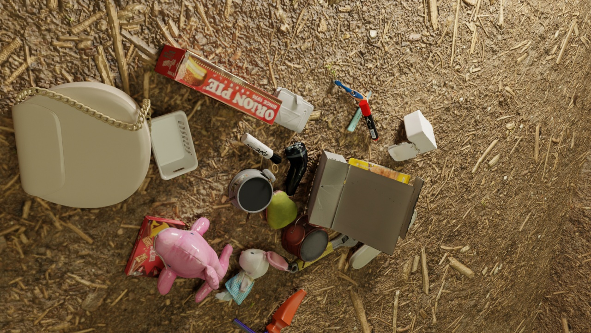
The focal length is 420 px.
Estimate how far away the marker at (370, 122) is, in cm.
118.4
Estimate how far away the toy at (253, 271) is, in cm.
107.1
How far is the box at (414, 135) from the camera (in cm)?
129.6
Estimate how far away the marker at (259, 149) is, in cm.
100.8
